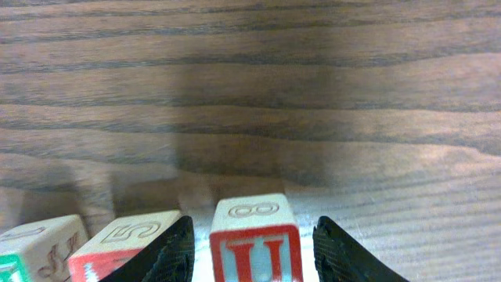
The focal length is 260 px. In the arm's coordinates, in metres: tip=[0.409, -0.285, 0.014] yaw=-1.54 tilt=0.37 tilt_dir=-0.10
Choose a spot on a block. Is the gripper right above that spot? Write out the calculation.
Block: pixel (254, 231)
Where the gripper would land: (249, 231)
Gap right in the picture ≈ 0.001 m
Gap up in the picture ≈ 0.005 m
Picture right, in the arm's axes = (cos(yaw), sin(yaw)) = (cos(-1.54), sin(-1.54)) = (0.031, -1.000)
Picture up, in the arm's axes = (-sin(yaw), cos(yaw)) = (1.000, 0.031)
Move = gap right × picture right + gap up × picture up = 0.001 × (0.031, -1.000) + 0.005 × (1.000, 0.031) = (0.005, -0.001) m
Target = tip + move = (0.409, -0.285) + (0.005, -0.001) = (0.414, -0.286) m
Distance to move = √(0.005² + (-0.001)²) = 0.005 m
Lined up (within 0.02 m)? 0.005 < 0.02, so yes
